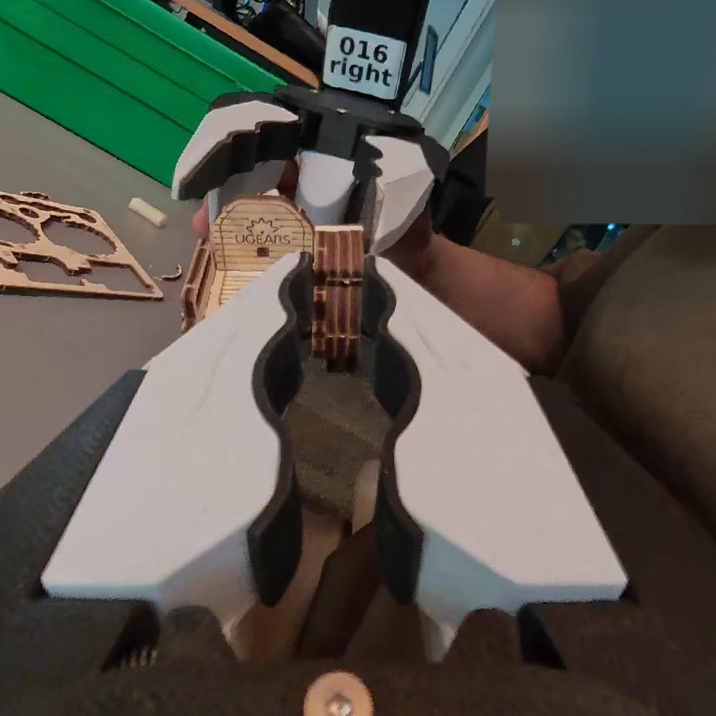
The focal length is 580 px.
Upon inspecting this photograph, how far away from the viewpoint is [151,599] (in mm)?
65

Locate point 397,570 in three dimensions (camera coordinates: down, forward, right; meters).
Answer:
(0.027, 0.078, 0.005)

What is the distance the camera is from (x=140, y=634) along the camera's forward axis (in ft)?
0.206

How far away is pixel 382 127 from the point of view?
0.252 metres

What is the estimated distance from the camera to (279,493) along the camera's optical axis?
75 millimetres

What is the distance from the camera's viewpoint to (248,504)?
0.074 meters

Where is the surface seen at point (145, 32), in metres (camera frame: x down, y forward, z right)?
(-0.237, 0.399, -0.154)

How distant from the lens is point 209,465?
0.079m

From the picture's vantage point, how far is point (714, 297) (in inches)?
9.30

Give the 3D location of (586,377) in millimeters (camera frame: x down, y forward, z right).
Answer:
(7, 278, 107)

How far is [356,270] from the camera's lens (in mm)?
139

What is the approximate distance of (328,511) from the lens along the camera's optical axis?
28.0 centimetres
